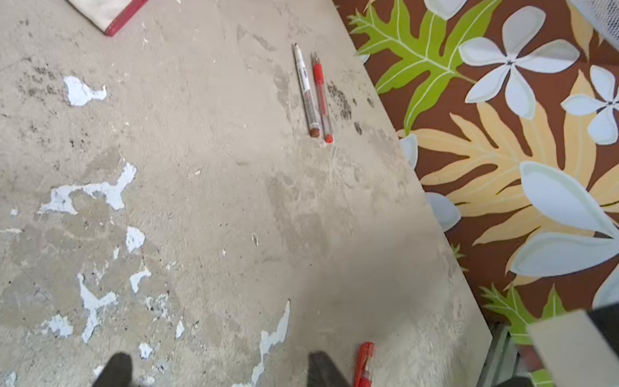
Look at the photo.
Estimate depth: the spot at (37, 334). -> About 17.1cm
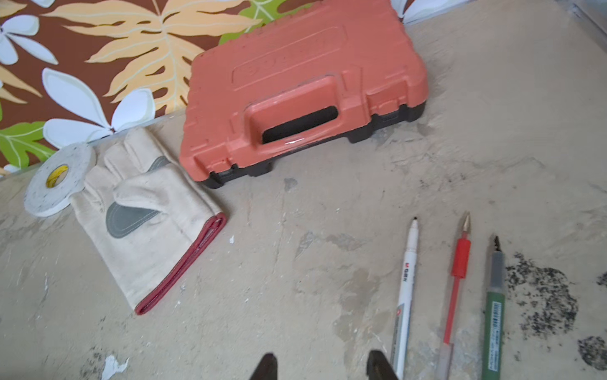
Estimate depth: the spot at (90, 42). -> About 40.4cm
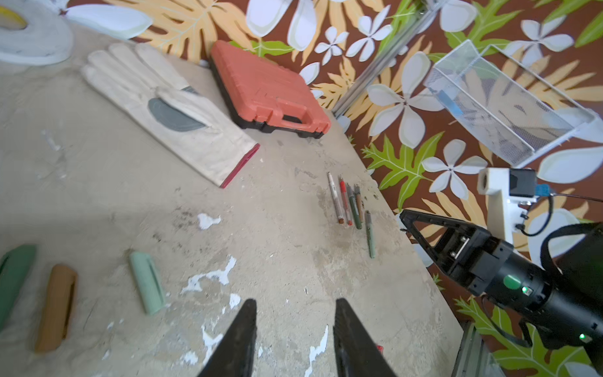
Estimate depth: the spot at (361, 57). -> About 69.4cm
